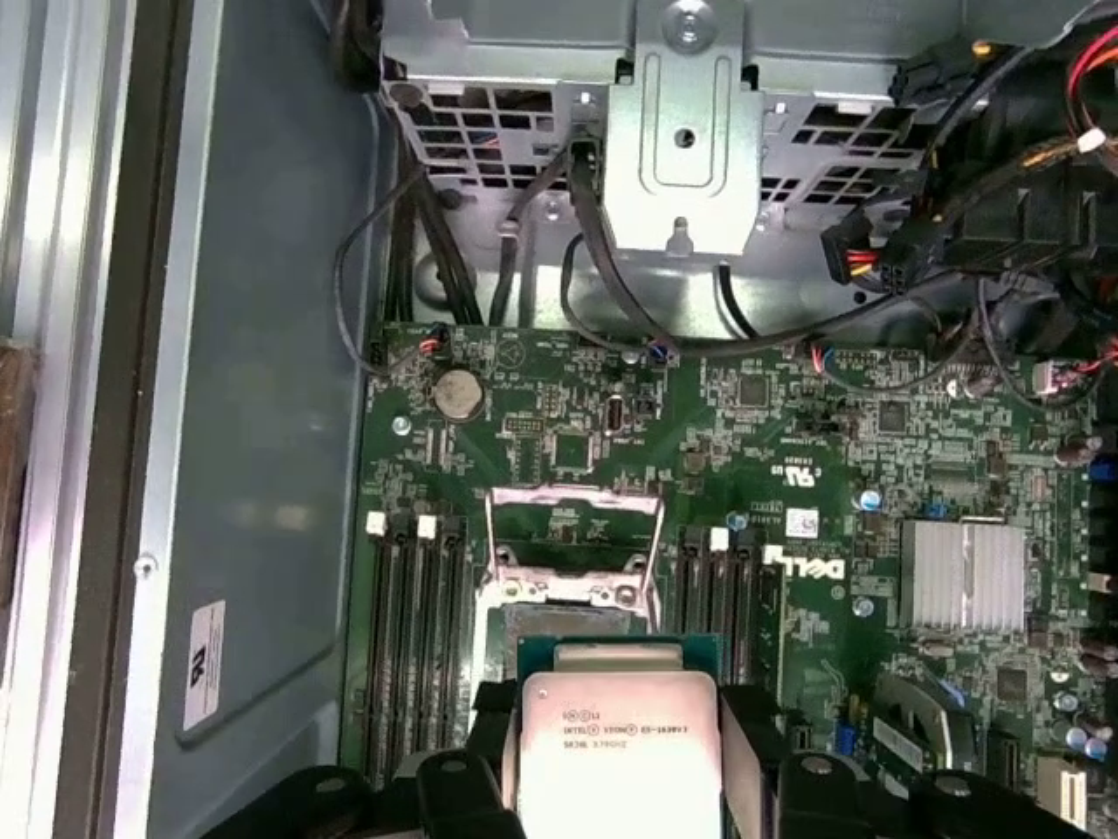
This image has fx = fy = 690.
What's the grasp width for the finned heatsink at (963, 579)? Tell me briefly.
Approximately 4.7 centimeters.
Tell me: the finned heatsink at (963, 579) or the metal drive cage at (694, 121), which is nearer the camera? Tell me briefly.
Should be the metal drive cage.
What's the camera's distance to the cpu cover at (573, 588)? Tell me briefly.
Its depth is about 27.8 centimeters.
